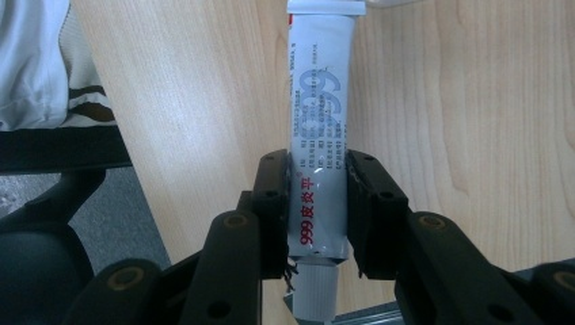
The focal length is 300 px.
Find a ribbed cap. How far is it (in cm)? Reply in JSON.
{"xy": [315, 290], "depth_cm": 9.3}
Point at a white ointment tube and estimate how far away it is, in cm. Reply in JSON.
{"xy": [319, 122], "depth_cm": 9.6}
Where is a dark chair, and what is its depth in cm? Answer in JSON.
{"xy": [42, 224], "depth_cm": 22.6}
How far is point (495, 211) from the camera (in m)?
0.256
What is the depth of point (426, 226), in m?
0.069
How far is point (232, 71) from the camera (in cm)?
20.7
